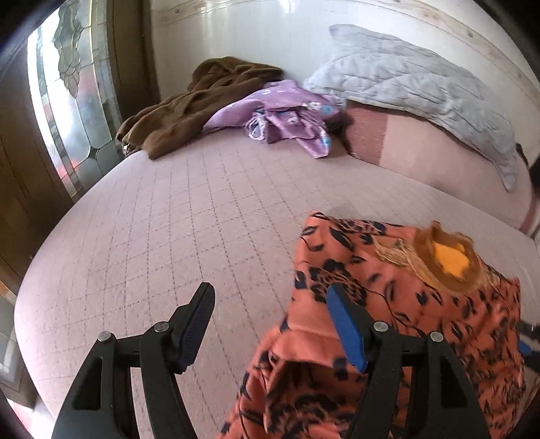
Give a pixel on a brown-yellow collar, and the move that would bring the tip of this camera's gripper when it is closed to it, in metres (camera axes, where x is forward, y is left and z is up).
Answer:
(446, 260), offset (0.087, -0.258, -0.006)

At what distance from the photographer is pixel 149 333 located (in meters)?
0.07

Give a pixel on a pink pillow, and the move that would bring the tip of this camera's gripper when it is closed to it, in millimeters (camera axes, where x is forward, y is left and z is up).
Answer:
(405, 145), offset (247, -320, 238)

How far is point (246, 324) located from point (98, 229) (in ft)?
0.97

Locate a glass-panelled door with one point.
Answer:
(68, 101)

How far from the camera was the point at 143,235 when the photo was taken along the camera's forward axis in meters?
0.26

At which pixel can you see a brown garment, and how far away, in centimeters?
(203, 101), 42.7 centimeters

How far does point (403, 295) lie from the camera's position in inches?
7.11

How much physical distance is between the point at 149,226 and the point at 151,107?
45.5 cm

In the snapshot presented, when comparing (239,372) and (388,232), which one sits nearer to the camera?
(239,372)

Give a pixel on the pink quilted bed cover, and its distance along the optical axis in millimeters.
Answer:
(189,216), 283 millimeters

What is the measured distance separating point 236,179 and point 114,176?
0.32 m

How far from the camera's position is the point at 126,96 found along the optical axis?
0.57 meters

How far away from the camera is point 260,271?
226 mm

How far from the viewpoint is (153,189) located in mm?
330

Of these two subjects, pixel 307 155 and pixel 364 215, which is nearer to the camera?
pixel 364 215

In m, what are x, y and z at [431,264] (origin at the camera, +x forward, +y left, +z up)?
(0.217, -0.222, -0.044)

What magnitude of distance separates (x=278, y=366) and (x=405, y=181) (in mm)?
439

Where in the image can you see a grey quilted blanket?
(422, 88)

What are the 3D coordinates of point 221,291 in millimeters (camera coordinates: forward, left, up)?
(207, 50, -63)

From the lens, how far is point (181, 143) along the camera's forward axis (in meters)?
0.41

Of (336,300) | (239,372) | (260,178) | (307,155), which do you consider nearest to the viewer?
(336,300)

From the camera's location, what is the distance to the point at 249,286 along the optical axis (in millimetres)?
213
